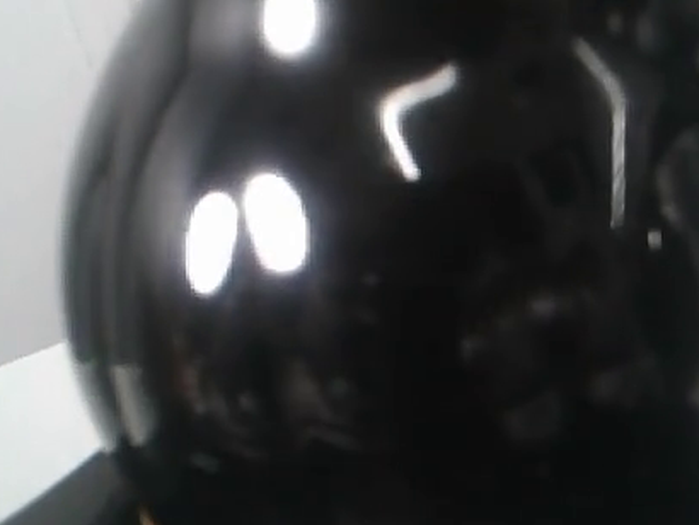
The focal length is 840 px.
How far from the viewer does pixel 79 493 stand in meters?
0.090

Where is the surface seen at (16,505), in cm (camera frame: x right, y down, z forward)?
(-14.3, 10.4, 38.3)

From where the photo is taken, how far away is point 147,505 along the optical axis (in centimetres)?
9.3

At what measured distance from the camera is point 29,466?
1.316 feet

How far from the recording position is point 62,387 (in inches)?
17.40

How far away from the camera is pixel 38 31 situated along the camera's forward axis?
0.730m

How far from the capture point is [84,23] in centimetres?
73.6

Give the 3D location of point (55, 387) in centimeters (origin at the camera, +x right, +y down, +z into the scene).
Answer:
(-14.8, 6.3, 44.2)

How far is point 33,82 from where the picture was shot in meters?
0.748

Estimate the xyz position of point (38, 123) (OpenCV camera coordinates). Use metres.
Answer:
(-0.274, -0.124, 0.763)

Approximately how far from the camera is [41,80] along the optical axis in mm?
749

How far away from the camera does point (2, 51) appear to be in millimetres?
729
